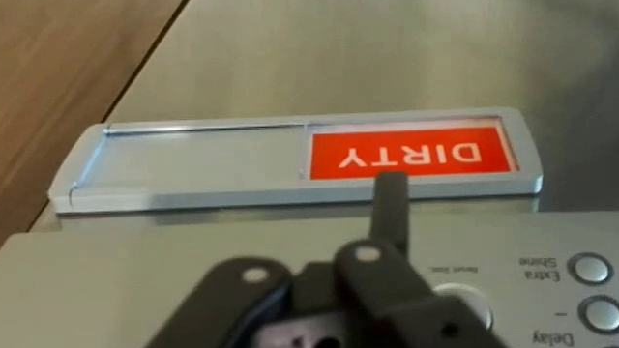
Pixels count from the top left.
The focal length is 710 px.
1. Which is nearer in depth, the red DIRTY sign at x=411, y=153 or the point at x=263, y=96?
The red DIRTY sign at x=411, y=153
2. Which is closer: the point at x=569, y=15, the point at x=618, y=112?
The point at x=618, y=112
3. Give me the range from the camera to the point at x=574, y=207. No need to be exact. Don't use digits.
Twenty-five centimetres
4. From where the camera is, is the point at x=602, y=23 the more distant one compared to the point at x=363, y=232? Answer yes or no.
Yes
